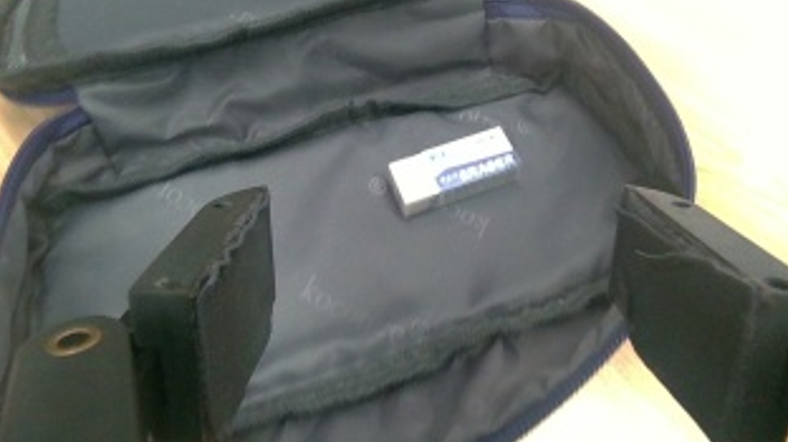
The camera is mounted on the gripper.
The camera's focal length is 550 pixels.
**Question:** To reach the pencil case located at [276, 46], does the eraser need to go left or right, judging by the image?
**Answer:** Left.

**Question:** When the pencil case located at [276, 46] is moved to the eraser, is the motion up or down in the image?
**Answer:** Down.

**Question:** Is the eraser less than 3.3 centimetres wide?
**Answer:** Yes.

